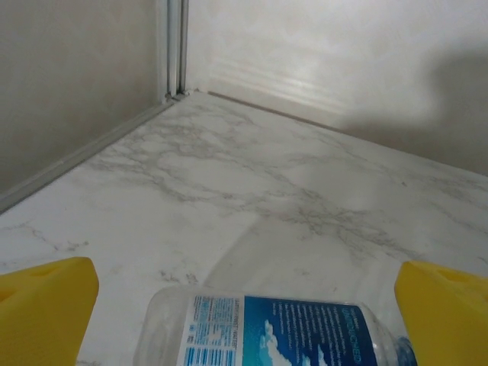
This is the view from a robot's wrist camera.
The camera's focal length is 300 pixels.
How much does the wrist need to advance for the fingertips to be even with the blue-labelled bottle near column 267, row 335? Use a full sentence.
Counting only the direction the gripper points, the blue-labelled bottle near column 267, row 335 is ahead of the jaw tips by 1.7 cm.

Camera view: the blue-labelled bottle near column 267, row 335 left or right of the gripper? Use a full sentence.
Relative to my fingers, the blue-labelled bottle near column 267, row 335 is on my right.

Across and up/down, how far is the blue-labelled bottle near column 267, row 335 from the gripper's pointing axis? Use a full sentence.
In the gripper's own frame, pointing the fingers straight at the blue-labelled bottle near column 267, row 335 calls for a shift of 1.0 cm right and 5.8 cm down.

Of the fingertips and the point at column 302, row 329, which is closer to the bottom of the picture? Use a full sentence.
The point at column 302, row 329 is closer to the bottom edge than the fingertips.

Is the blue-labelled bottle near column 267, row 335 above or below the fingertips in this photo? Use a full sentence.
The blue-labelled bottle near column 267, row 335 appears below the fingertips in the photo.

